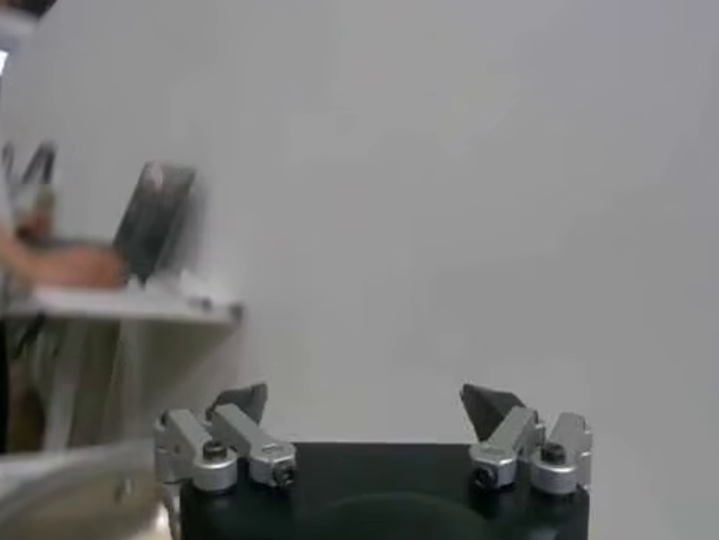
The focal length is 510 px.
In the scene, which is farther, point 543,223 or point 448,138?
point 448,138

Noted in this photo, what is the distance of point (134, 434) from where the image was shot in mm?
1388

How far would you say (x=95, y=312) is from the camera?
0.80m

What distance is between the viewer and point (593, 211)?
49.8cm

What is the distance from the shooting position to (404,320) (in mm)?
670

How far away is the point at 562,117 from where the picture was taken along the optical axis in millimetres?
533

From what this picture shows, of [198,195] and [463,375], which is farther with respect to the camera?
[198,195]

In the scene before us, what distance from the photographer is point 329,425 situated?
2.511 feet

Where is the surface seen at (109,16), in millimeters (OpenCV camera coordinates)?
(-811, -823, 1626)

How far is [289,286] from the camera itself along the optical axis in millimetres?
881

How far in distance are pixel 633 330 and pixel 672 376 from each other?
4.9cm

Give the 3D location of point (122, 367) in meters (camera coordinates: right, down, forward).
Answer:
(-0.720, 0.296, 1.520)

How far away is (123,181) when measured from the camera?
146.2 centimetres

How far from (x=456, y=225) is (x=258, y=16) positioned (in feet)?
2.37

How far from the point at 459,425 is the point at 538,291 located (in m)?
0.18

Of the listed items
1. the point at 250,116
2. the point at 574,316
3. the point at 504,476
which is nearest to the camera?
the point at 504,476

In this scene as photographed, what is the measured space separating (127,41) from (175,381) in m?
1.04

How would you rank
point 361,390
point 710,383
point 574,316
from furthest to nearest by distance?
1. point 361,390
2. point 574,316
3. point 710,383

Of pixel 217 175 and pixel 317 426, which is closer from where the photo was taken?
pixel 317 426

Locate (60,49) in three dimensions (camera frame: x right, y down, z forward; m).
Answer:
(-1.171, -0.862, 1.949)

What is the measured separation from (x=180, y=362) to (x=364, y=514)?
1162 millimetres

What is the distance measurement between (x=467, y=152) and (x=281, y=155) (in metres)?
0.42

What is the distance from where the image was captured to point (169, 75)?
1.42 meters
